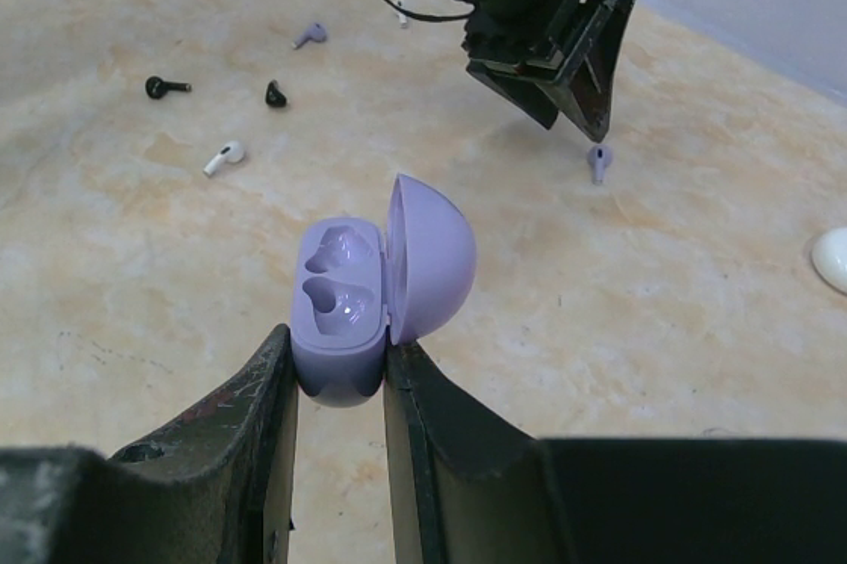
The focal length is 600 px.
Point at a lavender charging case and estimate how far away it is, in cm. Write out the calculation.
Pixel: (360, 286)
Edges: (294, 358), (451, 203)
Size in the image = √((451 - 294)² + (358 - 203)²) = 221 px
True size ≈ 4.7 cm
Distance from the camera = focal length × true size / size in the image = 600 × 4.7 / 221 = 12.8 cm
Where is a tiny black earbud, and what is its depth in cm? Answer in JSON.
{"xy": [156, 86], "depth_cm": 44.3}
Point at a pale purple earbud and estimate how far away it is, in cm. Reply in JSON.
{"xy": [313, 34], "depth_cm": 50.1}
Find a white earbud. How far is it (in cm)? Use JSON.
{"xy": [233, 153], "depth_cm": 40.0}
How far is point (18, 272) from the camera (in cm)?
34.4
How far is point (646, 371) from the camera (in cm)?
32.0
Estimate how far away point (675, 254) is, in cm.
37.2
